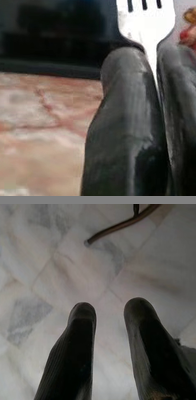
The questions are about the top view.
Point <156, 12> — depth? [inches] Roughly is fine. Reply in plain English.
The estimated depth of point <156, 12> from the camera is 4 inches.
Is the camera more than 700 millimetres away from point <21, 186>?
no
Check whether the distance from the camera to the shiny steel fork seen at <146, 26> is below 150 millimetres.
yes
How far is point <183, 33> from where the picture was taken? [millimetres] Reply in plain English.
Relative to the camera, point <183, 33> sits at a depth of 1225 millimetres.
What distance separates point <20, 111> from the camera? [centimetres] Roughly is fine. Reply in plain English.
The depth of point <20, 111> is 61 centimetres.
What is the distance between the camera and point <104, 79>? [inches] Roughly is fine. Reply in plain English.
From the viewpoint of this photo, point <104, 79> is 3 inches away.
